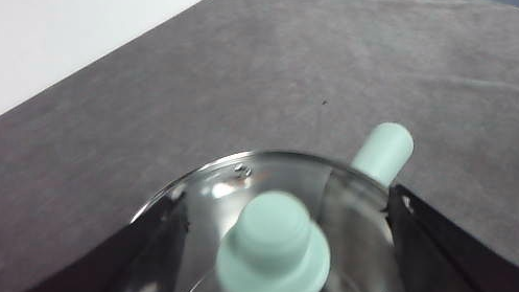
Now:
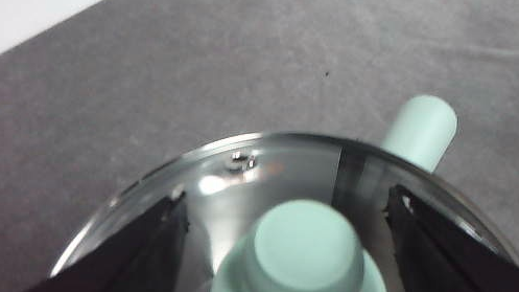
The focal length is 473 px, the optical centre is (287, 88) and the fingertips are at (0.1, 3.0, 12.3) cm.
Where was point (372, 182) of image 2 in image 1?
[344, 191]
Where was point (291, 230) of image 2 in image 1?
[266, 209]
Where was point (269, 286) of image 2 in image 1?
[250, 241]
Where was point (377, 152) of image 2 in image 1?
[341, 167]
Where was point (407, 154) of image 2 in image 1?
[370, 169]
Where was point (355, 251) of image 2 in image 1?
[305, 222]
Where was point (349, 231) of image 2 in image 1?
[302, 210]
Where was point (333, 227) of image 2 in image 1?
[292, 207]
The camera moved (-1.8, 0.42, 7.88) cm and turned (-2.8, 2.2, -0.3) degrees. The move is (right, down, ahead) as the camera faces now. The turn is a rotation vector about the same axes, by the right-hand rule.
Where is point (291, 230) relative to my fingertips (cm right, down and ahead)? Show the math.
Match in image 1: (266, 209)
Lens distortion: small
Corrected for the turn = (266, 209) rotated by (2.8, -2.2, 0.3) degrees = (248, 185)
Disparity in y = 185 - 230 = -45 px
Pixels from centre = 185 - 88 = 97 px
Depth = (focal length * move down - pixels from centre * move ahead) / disparity = (473 * 0.42 - 97 * 7.88) / (-45) = (198.66 - 764.36) / (-45) = -565.7 / (-45) = 12.6 cm
Right of the camera = (x - centre x) * depth / focal length = (291 - 287) * 12.6 / 473 = 0.1 cm
Down from the camera = (y - centre y) * depth / focal length = (230 - 88) * 12.6 / 473 = 3.8 cm
From the fingertips = (right, down, depth) - fingertips = (0.1, 3.8, 12.6) - (0.1, 3.0, 12.3) = (0.0, 0.8, 0.3) cm
Between the fingers? yes
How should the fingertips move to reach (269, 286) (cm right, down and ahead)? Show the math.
Match in image 1: (250, 241)
Lens distortion: small
Corrected for the turn = (250, 241) rotated by (2.8, -2.2, 0.3) degrees = (232, 216)
Disparity in y = 216 - 286 = -70 px
Pixels from centre = 216 - 88 = 128 px
Depth = (focal length * move down - pixels from centre * move ahead) / disparity = (473 * 0.42 - 128 * 7.88) / (-70) = (198.66 - 1008.64) / (-70) = -809.98 / (-70) = 11.6 cm
Right of the camera = (x - centre x) * depth / focal length = (269 - 287) * 11.6 / 473 = -0.4 cm
Down from the camera = (y - centre y) * depth / focal length = (286 - 88) * 11.6 / 473 = 4.9 cm
From the fingertips = (right, down, depth) - fingertips = (-0.4, 4.9, 11.6) - (0.1, 3.0, 12.3) = (-0.5, 1.9, -0.7) cm
Between the fingers? maybe
